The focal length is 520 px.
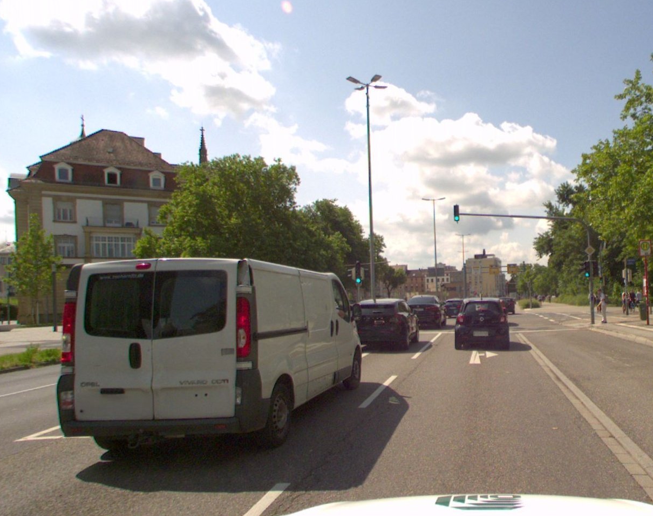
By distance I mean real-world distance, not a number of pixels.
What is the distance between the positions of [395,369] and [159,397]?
639 cm

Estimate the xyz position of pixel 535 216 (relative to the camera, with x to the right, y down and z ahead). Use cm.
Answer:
(1069, -221, 2542)

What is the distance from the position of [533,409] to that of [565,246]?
58512 mm

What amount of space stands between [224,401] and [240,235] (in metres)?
48.3

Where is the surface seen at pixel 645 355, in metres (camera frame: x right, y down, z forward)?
(6.98, 2.12, 10.13)

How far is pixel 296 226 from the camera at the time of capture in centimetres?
5632

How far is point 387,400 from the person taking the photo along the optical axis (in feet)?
24.4

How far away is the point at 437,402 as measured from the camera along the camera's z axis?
7053 mm

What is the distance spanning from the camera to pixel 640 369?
27.7 feet

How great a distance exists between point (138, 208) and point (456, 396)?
66.8 meters

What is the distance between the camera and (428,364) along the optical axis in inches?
452

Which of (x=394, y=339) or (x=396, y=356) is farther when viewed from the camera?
(x=394, y=339)

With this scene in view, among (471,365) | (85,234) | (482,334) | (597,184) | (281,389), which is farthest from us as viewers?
(85,234)

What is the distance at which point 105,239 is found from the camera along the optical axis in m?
66.1

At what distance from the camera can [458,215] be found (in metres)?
26.5

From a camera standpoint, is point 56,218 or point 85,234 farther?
point 56,218

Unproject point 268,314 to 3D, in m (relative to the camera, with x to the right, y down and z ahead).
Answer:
(-0.52, 0.57, 5.59)

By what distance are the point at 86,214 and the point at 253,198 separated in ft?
77.0

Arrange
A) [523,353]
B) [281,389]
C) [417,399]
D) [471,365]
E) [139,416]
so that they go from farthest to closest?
1. [523,353]
2. [471,365]
3. [417,399]
4. [281,389]
5. [139,416]

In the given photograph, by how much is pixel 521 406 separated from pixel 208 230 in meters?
48.6

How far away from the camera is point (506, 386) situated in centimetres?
816

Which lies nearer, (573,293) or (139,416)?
(139,416)

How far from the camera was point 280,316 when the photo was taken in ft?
19.2
